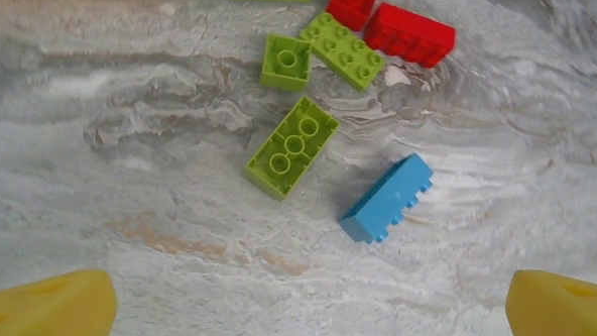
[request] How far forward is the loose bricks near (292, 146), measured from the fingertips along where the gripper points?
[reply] roughly 167 millimeters
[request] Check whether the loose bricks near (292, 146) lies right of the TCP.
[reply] no
